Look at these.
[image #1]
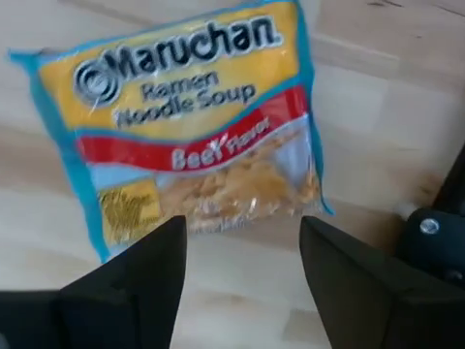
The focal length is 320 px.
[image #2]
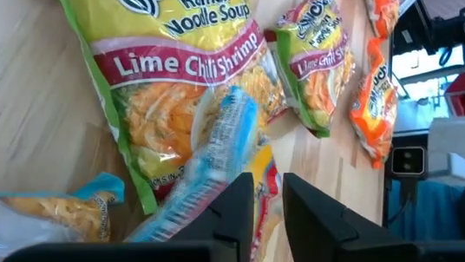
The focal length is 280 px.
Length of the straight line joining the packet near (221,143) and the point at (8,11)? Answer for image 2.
About 0.110 meters.

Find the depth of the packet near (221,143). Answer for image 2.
It's roughly 0.131 meters from the lens.

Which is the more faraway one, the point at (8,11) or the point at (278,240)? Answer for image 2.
It's the point at (278,240).

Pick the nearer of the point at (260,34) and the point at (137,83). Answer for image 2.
I'd say the point at (137,83).

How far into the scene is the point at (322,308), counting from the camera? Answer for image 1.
Its depth is about 0.088 meters.

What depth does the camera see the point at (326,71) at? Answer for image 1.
Its depth is about 0.178 meters.

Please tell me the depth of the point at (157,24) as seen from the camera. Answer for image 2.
0.127 meters.

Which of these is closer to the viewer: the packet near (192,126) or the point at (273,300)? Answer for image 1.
The closer one is the packet near (192,126).

